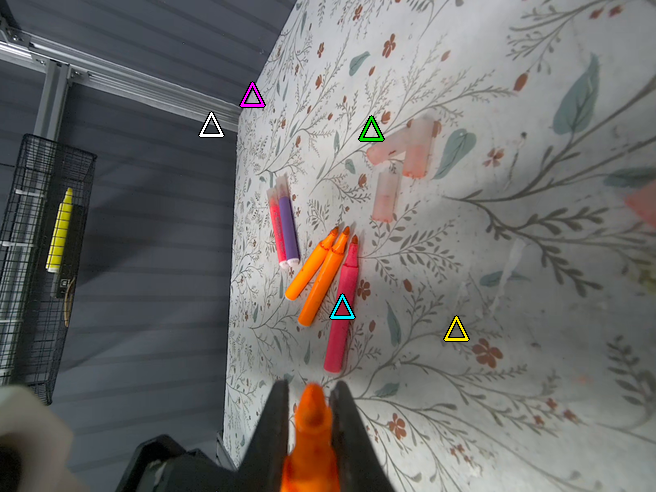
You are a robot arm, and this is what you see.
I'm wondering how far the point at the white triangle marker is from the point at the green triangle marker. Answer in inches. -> 23.9 inches
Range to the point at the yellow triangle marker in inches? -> 6.7 inches
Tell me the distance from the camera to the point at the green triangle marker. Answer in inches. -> 10.0 inches
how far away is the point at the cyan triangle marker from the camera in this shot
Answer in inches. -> 9.8 inches
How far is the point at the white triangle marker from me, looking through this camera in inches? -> 27.8 inches
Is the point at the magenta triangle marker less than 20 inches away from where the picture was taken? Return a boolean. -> false
